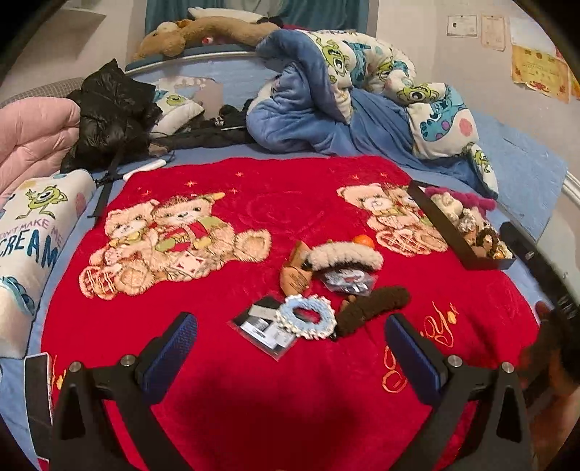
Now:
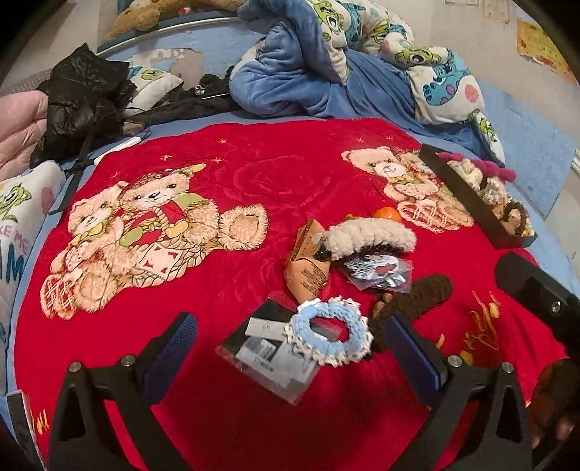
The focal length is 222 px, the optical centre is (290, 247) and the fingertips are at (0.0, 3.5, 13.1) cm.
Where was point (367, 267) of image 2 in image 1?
[338, 277]
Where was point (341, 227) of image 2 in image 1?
[320, 248]
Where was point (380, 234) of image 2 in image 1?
[350, 254]
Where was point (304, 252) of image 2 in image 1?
[294, 264]
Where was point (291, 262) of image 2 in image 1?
[283, 268]
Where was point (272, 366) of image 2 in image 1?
[264, 334]
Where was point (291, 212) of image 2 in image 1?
[289, 237]
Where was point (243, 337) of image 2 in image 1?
[246, 316]
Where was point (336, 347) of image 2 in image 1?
[309, 326]
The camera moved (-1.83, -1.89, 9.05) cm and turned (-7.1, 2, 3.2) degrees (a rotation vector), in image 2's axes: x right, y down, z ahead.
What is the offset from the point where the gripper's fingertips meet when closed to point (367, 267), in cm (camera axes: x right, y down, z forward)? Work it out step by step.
Same point in image 1: (338, 277)
Lens distortion: small
Without the rotation = (338, 277) rotated by (7.1, -2, -3.2) degrees = (330, 247)
Disparity in x = 330 - 367 = -37 px
Pixels from centre = 330 - 290 = 40 px
Depth = (focal length * move right - pixels from centre * move ahead) / disparity = (222 * (-1.83) - 40 * 9.05) / (-37) = (-406.26 - 362) / (-37) = -768.26 / (-37) = 20.8 cm
Right of the camera ≈ 7.5 cm
Down from the camera ≈ 1.9 cm
Offset = (right, down, depth) - fingertips = (7.5, 1.9, 20.8) - (0.0, 3.5, 13.1) = (7.5, -1.6, 7.7) cm
Would the fingertips close on that exact spot? no
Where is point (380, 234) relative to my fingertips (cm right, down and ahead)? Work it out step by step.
Same point in image 1: (350, 254)
Lens distortion: too large to triangulate
Depth by eye ≈ 20.8 cm
Right of the camera ≈ 8.9 cm
Down from the camera ≈ -1.3 cm
Offset = (right, down, depth) - fingertips = (8.9, -1.3, 20.8) - (0.0, 3.5, 13.1) = (8.9, -4.8, 7.7) cm
Would the fingertips close on that exact spot? no
